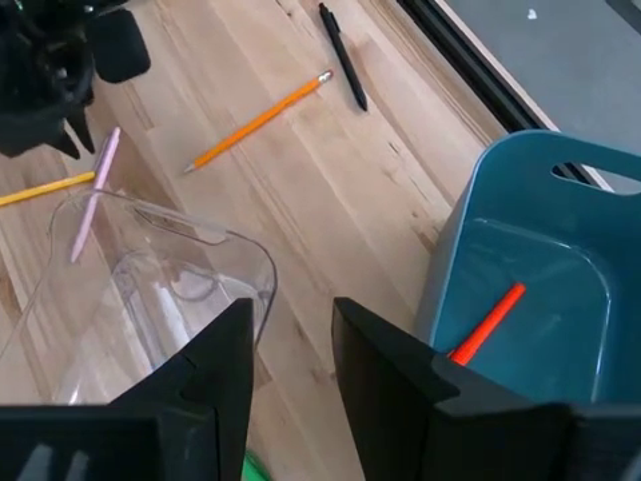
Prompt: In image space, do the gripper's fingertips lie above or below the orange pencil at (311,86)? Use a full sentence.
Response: In the photo, the gripper's fingertips are below the orange pencil at (311,86).

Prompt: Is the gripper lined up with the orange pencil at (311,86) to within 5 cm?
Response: No

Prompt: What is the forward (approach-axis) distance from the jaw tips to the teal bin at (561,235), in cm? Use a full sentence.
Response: The fingertips would draw even with the teal bin at (561,235) after a forward move of 26.8 cm.

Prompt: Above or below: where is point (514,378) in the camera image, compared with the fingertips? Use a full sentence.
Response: In the camera image, point (514,378) is below the fingertips.

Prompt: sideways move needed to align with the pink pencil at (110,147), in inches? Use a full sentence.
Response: The lateral move that lines the hand up with the pink pencil at (110,147) is 6.4 in left.

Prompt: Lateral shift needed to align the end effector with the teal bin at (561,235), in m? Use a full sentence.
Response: The lateral move that lines the hand up with the teal bin at (561,235) is 0.262 m right.

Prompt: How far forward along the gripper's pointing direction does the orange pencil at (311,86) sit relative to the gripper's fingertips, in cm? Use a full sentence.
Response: Looking down the gripper's axis, the fingertips are behind the orange pencil at (311,86) by 39.2 cm.

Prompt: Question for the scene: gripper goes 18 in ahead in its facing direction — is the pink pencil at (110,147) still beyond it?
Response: No

